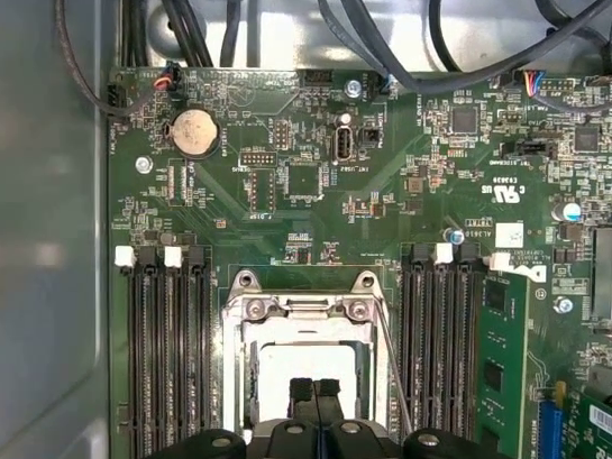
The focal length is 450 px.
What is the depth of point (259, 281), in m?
0.204
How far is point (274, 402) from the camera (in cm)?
19.8
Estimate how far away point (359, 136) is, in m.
0.197
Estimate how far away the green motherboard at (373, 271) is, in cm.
20.9
